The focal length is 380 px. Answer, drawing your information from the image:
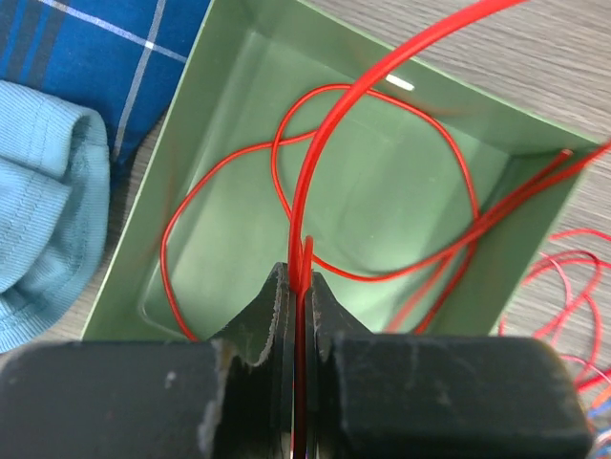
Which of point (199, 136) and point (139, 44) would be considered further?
point (199, 136)

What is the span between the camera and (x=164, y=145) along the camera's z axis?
17.5 cm

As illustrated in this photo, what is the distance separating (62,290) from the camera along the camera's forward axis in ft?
0.66

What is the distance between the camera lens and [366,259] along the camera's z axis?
0.23 metres

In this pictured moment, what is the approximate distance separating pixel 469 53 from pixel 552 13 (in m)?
0.05

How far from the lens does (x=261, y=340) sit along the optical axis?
77 millimetres

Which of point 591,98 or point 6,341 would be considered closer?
point 6,341

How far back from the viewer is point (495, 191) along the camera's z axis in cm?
22.6

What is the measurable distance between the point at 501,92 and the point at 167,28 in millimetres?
189

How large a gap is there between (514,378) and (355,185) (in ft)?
0.66

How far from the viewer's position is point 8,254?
0.17 metres

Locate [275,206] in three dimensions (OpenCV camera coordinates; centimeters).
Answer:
(-1.9, -1.6, 23.0)

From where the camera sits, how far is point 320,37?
181 mm

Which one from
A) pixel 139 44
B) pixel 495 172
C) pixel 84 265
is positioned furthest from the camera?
pixel 495 172

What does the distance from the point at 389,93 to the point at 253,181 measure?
9.4 cm

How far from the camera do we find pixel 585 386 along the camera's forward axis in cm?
24.4

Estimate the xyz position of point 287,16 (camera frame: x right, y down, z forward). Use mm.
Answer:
(-9, -101, 175)
